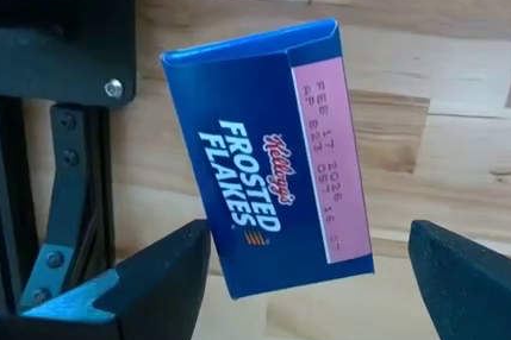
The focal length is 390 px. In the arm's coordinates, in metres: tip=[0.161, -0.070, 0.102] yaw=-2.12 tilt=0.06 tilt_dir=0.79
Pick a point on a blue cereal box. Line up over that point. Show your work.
Blue cereal box: pixel (268, 157)
Going straight down, the gripper lands at: (315, 239)
Offset right in the image ≈ -0.012 m
Offset up in the image ≈ 0.027 m
Image right, in the arm's axes = (cos(yaw), sin(yaw)) = (cos(-2.12), sin(-2.12)) = (-0.522, -0.853)
Image up, in the arm's axes = (-sin(yaw), cos(yaw)) = (0.853, -0.522)
Move = offset right × image right + offset up × image up = -0.012 × (-0.522, -0.853) + 0.027 × (0.853, -0.522) = (0.029, -0.004) m
Goal = tip + move = (0.161, -0.070) + (0.029, -0.004) = (0.190, -0.074) m
Length of the move = √(0.029² + (-0.004)²) = 0.029 m
Lined up before the move (within 0.02 m)? 0.029 ≥ 0.02, so no
